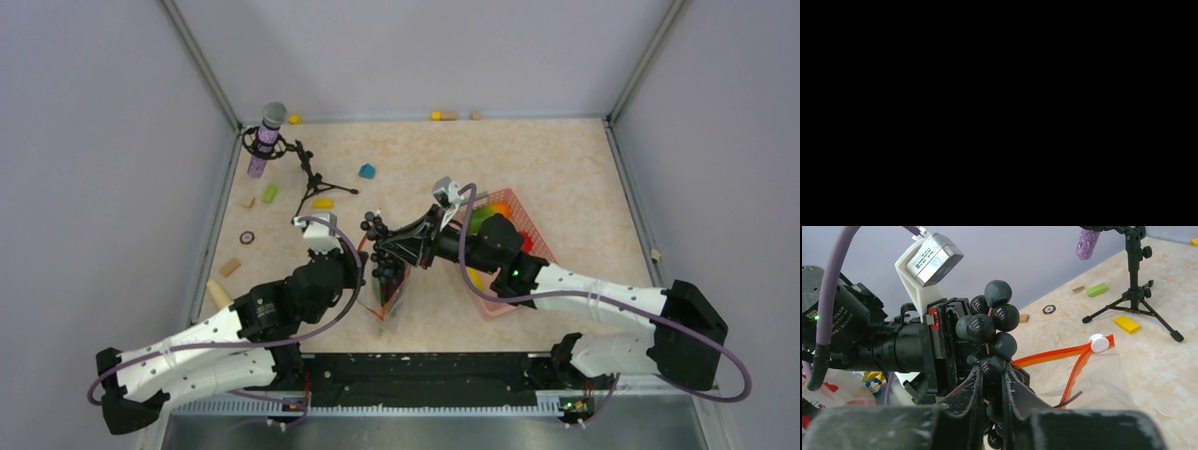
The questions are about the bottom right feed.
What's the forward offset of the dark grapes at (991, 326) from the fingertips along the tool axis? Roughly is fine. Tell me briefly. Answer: 14 mm or so.
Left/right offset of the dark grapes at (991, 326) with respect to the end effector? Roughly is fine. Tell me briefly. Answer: Should be 2 mm left.
